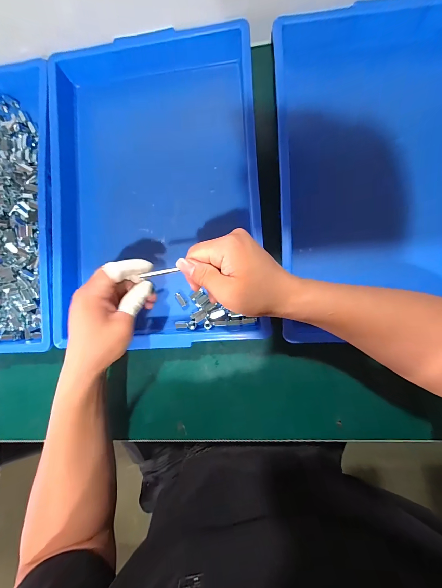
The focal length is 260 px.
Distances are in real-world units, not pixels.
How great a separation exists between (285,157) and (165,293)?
0.24m

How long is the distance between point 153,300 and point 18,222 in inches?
9.73

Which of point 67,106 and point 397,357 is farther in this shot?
point 67,106

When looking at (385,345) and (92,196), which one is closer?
(385,345)

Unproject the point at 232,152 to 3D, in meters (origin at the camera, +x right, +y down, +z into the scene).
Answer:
(0.016, -0.207, 0.374)

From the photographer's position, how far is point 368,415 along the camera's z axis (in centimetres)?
34.4

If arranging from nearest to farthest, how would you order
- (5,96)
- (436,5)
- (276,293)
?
(276,293), (436,5), (5,96)

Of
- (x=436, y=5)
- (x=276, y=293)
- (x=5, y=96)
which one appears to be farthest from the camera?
(x=5, y=96)

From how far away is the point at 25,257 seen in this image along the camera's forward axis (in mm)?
384

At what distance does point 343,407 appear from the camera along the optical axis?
0.35 m

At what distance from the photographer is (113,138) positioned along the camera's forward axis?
0.41m

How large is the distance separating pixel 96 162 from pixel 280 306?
0.36 meters

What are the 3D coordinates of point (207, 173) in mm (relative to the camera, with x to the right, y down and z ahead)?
(-20, -178, 380)

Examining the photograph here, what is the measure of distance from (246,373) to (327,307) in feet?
0.53

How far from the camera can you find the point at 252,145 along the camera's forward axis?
32.9 cm

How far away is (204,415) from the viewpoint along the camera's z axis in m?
0.36

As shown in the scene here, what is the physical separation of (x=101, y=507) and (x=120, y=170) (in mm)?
453

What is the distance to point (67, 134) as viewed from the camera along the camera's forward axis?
15.14 inches

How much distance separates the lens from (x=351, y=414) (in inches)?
13.63

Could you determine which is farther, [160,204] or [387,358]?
[160,204]

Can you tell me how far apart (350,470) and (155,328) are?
1165mm

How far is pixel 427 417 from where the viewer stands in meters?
0.33

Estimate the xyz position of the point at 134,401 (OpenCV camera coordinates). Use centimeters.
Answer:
(-12.7, 15.8, 37.5)
